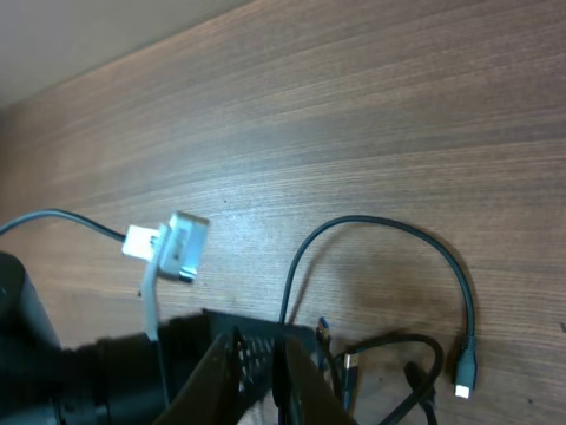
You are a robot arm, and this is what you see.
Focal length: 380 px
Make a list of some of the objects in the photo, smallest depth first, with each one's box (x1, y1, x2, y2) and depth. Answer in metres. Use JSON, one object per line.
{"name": "black USB cable", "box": [279, 215, 478, 425], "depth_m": 0.279}
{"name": "white metal connector", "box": [344, 354, 358, 370], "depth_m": 0.331}

